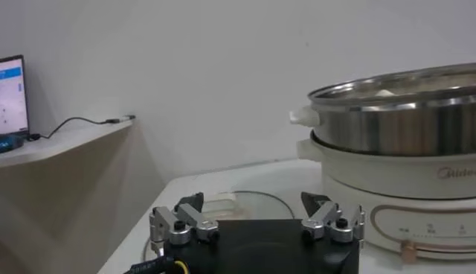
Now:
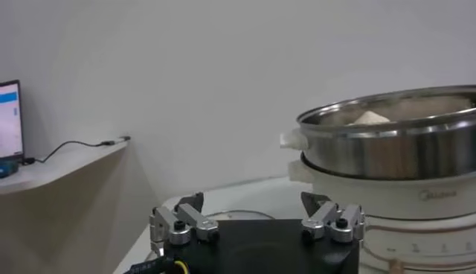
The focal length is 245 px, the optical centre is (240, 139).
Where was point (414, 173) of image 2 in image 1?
[433, 149]
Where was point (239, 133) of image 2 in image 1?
[245, 114]
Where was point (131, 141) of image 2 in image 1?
[136, 120]
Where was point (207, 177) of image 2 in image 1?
[212, 158]
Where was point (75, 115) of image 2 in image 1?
[80, 93]
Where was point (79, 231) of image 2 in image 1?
[85, 209]
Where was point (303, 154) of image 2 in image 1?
[313, 132]
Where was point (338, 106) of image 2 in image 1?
[351, 85]
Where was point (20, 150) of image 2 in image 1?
[25, 126]
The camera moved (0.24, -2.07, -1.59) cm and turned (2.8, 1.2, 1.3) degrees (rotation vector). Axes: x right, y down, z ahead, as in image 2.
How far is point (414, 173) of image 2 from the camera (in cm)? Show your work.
Match in image 1: (433, 149)
Lens distortion: small
Corrected for the turn = (433, 149) rotated by (-2.8, -1.2, -1.3) degrees = (426, 156)
Shift in y = 156 - 173 = -17 px
Pixels from centre = 156 - 139 = 17 px
Depth = (focal length * move down - pixels from centre * move ahead) / shift = (245 * (-2.07) - 17 * (-1.59)) / (-17) = (-507.15 - (-27.03)) / (-17) = -480.12 / (-17) = 28.2 cm
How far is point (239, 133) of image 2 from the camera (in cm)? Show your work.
Match in image 1: (245, 114)
Lens distortion: small
Corrected for the turn = (245, 114) rotated by (-2.8, -1.2, -1.3) degrees = (239, 126)
Shift in y = 126 - 133 = -7 px, too small to triangulate
Depth by eye ~ 75.3 cm
